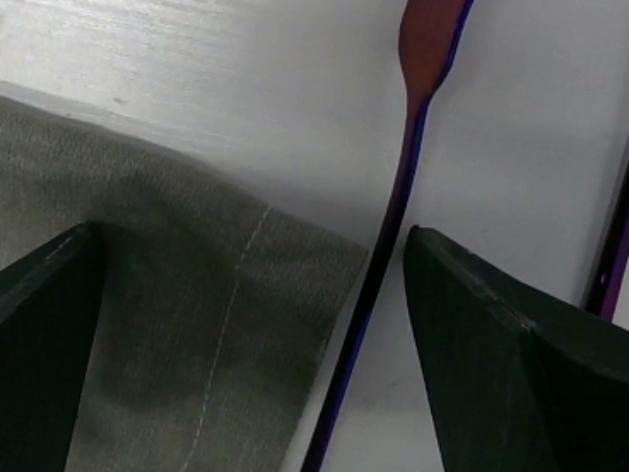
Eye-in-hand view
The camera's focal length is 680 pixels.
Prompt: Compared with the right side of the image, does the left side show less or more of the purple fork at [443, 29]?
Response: Less.

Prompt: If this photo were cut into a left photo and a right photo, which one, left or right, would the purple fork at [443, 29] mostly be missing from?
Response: Left.

